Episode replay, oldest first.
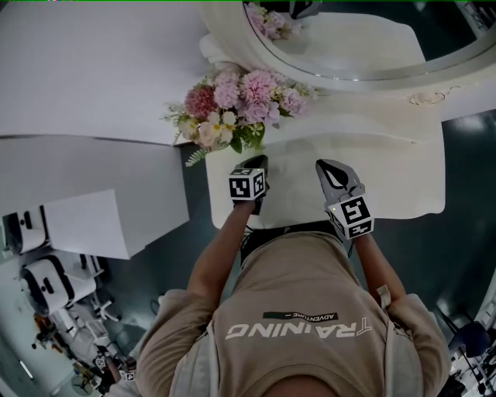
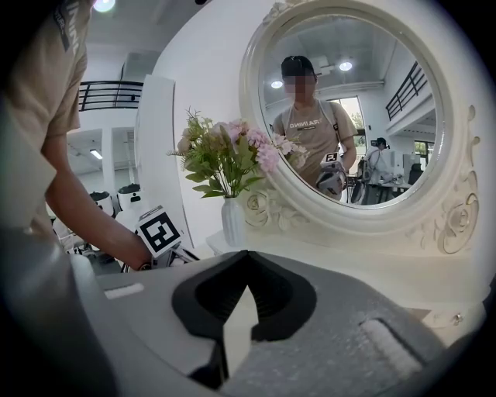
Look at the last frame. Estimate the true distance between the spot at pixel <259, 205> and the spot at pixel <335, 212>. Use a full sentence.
The spot at pixel <259, 205> and the spot at pixel <335, 212> sit about 17.4 centimeters from each other.
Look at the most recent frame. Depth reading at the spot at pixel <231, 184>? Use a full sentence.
Relative to the camera, the spot at pixel <231, 184> sits at a depth of 26.6 centimeters.
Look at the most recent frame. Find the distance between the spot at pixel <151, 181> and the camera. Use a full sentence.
From where the picture was taken, the spot at pixel <151, 181> is about 65.2 centimeters away.
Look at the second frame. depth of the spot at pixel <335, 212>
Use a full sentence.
Measured from the camera, the spot at pixel <335, 212> is 19.7 centimeters away.
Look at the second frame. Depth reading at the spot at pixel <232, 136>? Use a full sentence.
The z-distance from the camera to the spot at pixel <232, 136> is 19.3 centimeters.
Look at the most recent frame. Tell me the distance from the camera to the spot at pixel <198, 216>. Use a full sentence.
The depth of the spot at pixel <198, 216> is 71.6 centimeters.
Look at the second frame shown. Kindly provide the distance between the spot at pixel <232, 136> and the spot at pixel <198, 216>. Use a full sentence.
Measured point to point, the spot at pixel <232, 136> and the spot at pixel <198, 216> are 65.0 centimeters apart.
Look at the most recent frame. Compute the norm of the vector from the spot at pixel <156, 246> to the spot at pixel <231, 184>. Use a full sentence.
A straight line from the spot at pixel <156, 246> to the spot at pixel <231, 184> would be 19.1 centimeters long.
